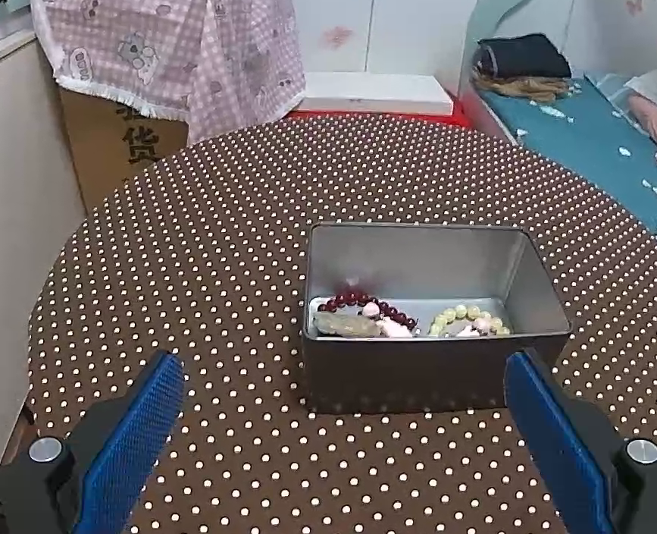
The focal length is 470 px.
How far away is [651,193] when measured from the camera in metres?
1.03

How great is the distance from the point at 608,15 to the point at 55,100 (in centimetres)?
202.9

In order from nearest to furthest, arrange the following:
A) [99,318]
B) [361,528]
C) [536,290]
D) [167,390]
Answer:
[167,390] → [361,528] → [536,290] → [99,318]

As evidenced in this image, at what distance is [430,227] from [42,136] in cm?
107.3

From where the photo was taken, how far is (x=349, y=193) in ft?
1.47

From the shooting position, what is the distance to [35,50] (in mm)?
870

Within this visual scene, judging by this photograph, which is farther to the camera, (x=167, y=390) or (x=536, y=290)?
(x=536, y=290)

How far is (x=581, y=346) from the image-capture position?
0.30 metres

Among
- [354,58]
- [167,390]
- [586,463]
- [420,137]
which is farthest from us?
[354,58]

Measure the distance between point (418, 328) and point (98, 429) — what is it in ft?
0.86

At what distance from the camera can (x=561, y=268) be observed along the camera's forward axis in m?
0.37

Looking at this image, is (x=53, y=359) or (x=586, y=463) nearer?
(x=586, y=463)

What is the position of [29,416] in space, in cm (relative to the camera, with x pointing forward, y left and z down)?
(93.7, 73.3, 37.8)

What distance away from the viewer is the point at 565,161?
1134 mm

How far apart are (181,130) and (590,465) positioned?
1.15 metres

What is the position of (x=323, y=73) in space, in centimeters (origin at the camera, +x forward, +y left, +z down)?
(170.5, 2.2, -74.8)

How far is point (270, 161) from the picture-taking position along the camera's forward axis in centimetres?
49.3

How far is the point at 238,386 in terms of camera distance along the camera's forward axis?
281mm

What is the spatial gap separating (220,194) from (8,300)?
2.529 ft

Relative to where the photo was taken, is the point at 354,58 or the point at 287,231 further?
the point at 354,58

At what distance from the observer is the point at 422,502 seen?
0.738 feet

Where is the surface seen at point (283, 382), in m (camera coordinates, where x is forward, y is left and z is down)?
(0.285, 0.028, 0.072)

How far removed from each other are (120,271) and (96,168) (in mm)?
970
